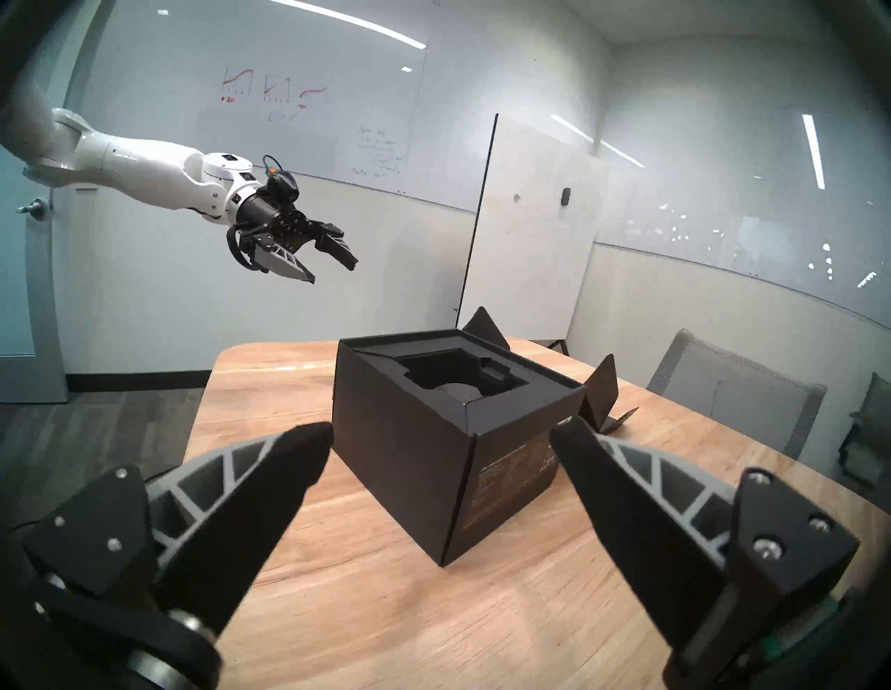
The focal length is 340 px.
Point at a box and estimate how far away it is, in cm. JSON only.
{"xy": [443, 420], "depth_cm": 27.7}
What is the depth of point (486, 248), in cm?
219.8
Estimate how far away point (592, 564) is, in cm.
32.5
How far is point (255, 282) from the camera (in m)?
1.793
